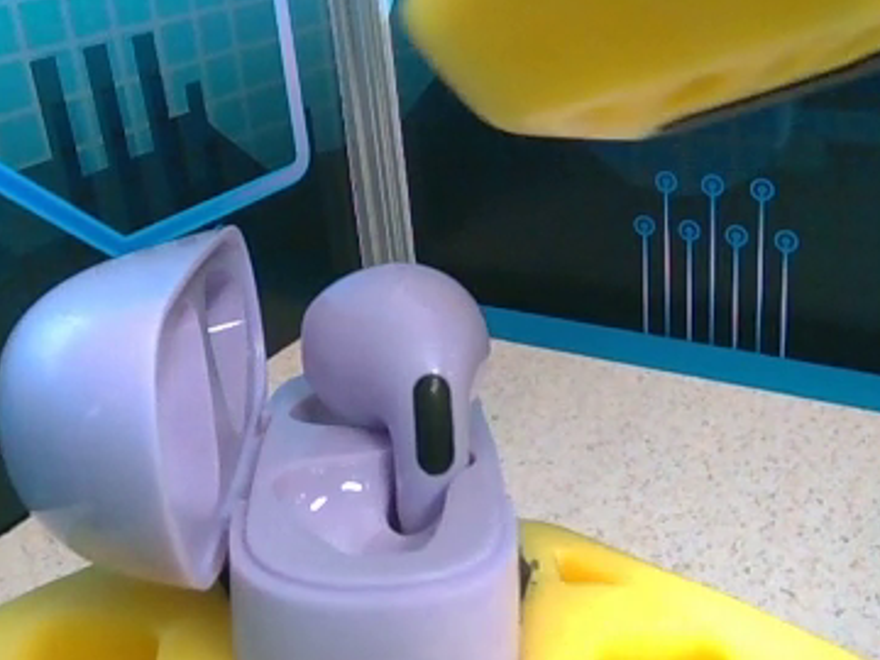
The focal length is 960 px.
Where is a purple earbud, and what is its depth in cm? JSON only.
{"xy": [407, 380], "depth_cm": 7.5}
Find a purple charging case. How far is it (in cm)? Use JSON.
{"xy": [370, 583], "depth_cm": 5.7}
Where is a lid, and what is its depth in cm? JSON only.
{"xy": [130, 409], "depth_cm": 6.0}
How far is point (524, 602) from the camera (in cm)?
7.1
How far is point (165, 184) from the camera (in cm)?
72.3
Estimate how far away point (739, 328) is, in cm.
75.4
